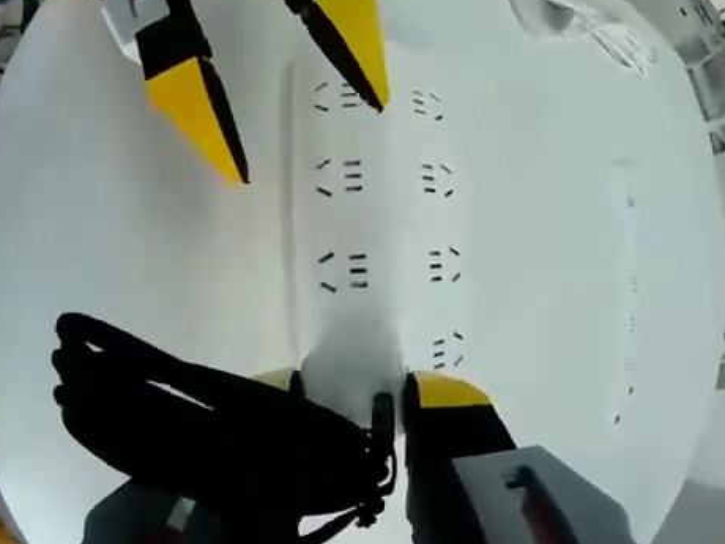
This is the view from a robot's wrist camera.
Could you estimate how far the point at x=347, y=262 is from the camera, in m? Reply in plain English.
0.153 metres.

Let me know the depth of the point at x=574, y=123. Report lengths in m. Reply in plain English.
0.240 metres.

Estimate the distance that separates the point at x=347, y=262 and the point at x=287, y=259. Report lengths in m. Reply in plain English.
Close to 0.040 metres.

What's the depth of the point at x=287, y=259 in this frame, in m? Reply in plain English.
Somewhere near 0.176 metres.

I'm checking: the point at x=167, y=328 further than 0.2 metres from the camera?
no

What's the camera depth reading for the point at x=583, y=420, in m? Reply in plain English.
About 0.241 metres.

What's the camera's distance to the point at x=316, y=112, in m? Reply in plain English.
The point at x=316, y=112 sits about 0.156 metres away.

